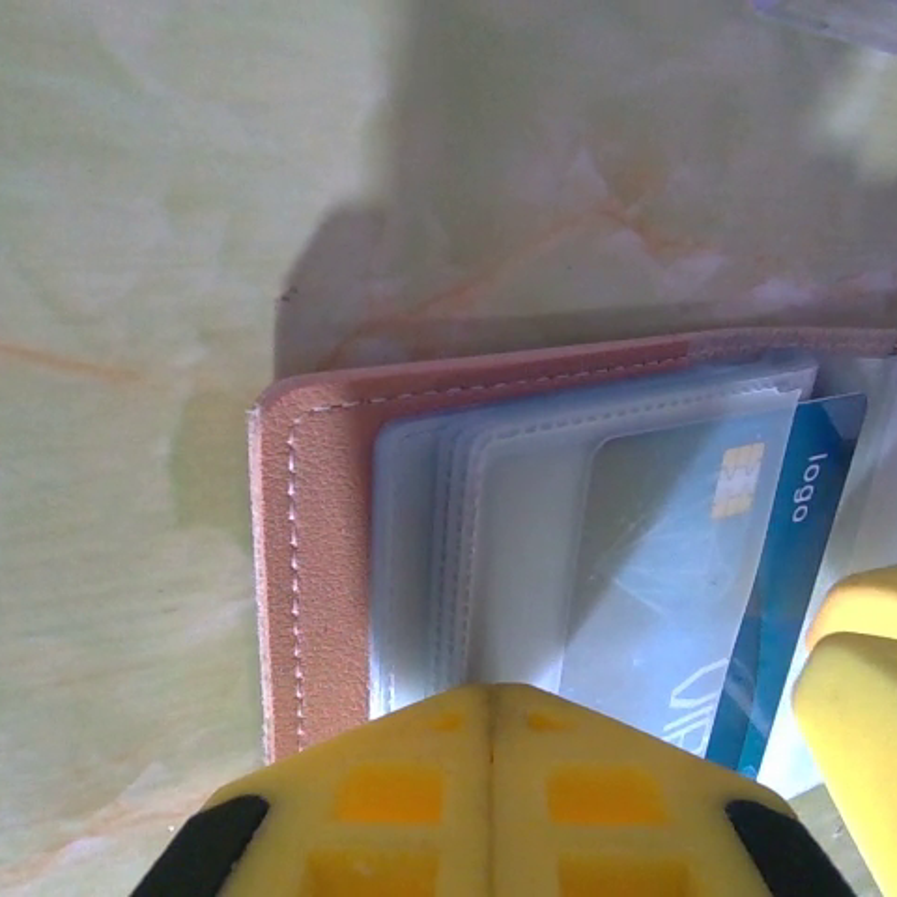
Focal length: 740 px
the blue credit card located at (826, 428) above/below tool axis (wrist cam) = 0.023 m up
forward distance from the gripper tips along the tool axis to the blue credit card located at (826, 428) = 0.027 m
lateral correction for the blue credit card located at (826, 428) = right
offset from gripper axis to the card holder located at (316, 425) = 0.018 m to the left; 0.039 m up
the card holder located at (316, 425) z distance from camera = 0.074 m
